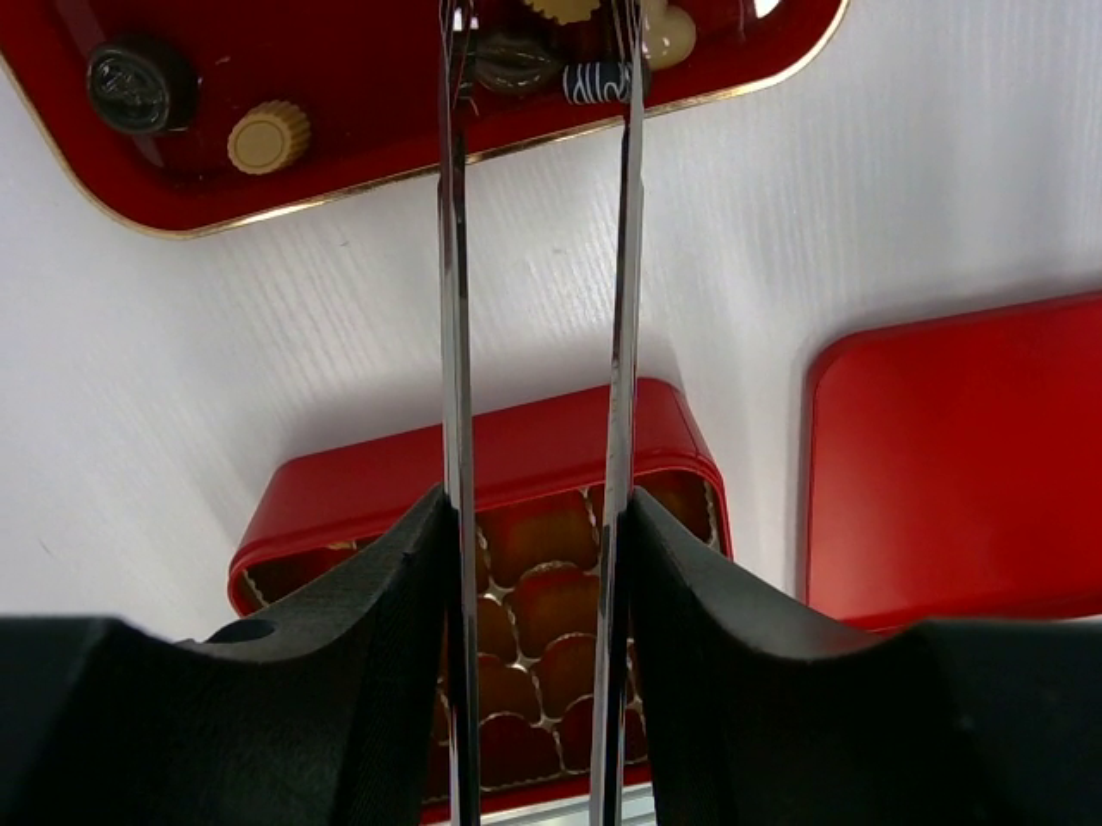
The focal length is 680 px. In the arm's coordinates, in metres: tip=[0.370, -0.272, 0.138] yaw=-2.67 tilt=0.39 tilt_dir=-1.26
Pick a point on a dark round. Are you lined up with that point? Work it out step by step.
Dark round: at (143, 86)
Where the gripper would land: (519, 312)
Gap right in the image ≈ -0.109 m
Gap up in the image ≈ 0.078 m
Image right, in the arm's axes = (cos(yaw), sin(yaw)) = (cos(-2.67), sin(-2.67)) = (-0.891, -0.454)
Image up, in the arm's axes = (-sin(yaw), cos(yaw)) = (0.454, -0.891)
Move = gap right * image right + gap up * image up = -0.109 * (-0.891, -0.454) + 0.078 * (0.454, -0.891) = (0.133, -0.020) m
Target = tip + move = (0.370, -0.272) + (0.133, -0.020) = (0.503, -0.292) m
Length of the move = sqrt(0.133^2 + (-0.020)^2) = 0.134 m
Lined up (within 0.02 m)? 0.134 >= 0.02, so no
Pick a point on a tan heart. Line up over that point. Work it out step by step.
Tan heart: at (667, 24)
Where the gripper would land: (519, 312)
Gap right in the image ≈ 0.044 m
Gap up in the image ≈ 0.095 m
Image right, in the arm's axes = (cos(yaw), sin(yaw)) = (cos(-2.67), sin(-2.67)) = (-0.891, -0.454)
Image up, in the arm's axes = (-sin(yaw), cos(yaw)) = (0.454, -0.891)
Move = gap right * image right + gap up * image up = 0.044 * (-0.891, -0.454) + 0.095 * (0.454, -0.891) = (0.004, -0.105) m
Target = tip + move = (0.370, -0.272) + (0.004, -0.105) = (0.374, -0.377) m
Length of the move = sqrt(0.004^2 + (-0.105)^2) = 0.105 m
Already lined up (within 0.02 m)? 0.105 >= 0.02, so no
